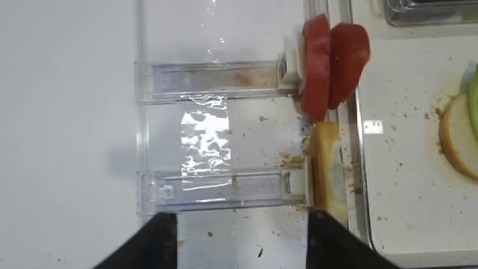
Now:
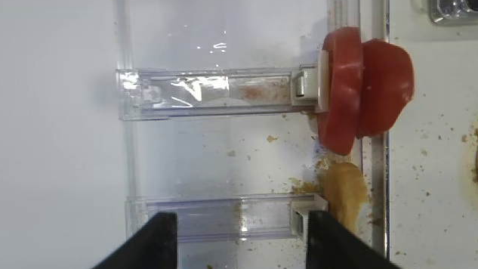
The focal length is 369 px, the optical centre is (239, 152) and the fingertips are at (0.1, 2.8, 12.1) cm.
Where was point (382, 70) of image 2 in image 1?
[345, 43]
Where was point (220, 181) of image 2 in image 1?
[219, 156]
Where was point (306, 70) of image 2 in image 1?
[287, 51]
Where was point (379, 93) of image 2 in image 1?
[344, 61]
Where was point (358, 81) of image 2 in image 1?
[327, 53]
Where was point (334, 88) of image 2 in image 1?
[309, 61]
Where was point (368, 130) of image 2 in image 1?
[339, 94]
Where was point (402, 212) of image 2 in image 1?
[379, 181]
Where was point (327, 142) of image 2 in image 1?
[306, 109]
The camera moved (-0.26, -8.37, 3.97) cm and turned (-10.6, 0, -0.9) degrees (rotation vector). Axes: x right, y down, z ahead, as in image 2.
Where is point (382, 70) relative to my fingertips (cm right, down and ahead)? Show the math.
Match in image 1: (345, 43)
Lens distortion: small
With the camera's turn undone = (345, 43) rotated by (10.6, 0, 0.9) degrees = (355, -35)
Parallax in y = -35 − 70 = -105 px
Pixels from centre = -35 − 152 = -187 px
Depth = (focal length × move down − pixels from centre × move ahead) / parallax = (369 × (-8.37) − (-187) × 3.97) / (-105) = (-3088.53 − (-742.39)) / (-105) = -2346.14 / (-105) = 22.3 cm
Right of the camera = (x − centre x) × depth / focal length = (382 − 239) × 22.3 / 369 = 8.6 cm
Down from the camera = (y − centre y) × depth / focal length = (70 − 152) × 22.3 / 369 = -5.0 cm
Offset = (right, down, depth) − fingertips = (8.6, -5.0, 22.3) − (0.1, 2.8, 12.1) = (8.5, -7.8, 10.2) cm
Would the fingertips close on that exact spot? no
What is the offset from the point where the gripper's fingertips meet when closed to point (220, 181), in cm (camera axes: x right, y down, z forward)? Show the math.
Match in image 1: (219, 156)
Lens distortion: small
With the camera's turn undone = (219, 156) rotated by (10.6, 0, 0.9) degrees = (219, 87)
Parallax in y = 87 − 181 = -94 px
Pixels from centre = 87 − 152 = -65 px
Depth = (focal length × move down − pixels from centre × move ahead) / parallax = (369 × (-8.37) − (-65) × 3.97) / (-94) = (-3088.53 − (-258.05)) / (-94) = -2830.48 / (-94) = 30.1 cm
Right of the camera = (x − centre x) × depth / focal length = (220 − 239) × 30.1 / 369 = -1.5 cm
Down from the camera = (y − centre y) × depth / focal length = (181 − 152) × 30.1 / 369 = 2.4 cm
Offset = (right, down, depth) − fingertips = (-1.5, 2.4, 30.1) − (0.1, 2.8, 12.1) = (-1.6, -0.4, 18.0) cm
Would the fingertips close on that exact spot? no
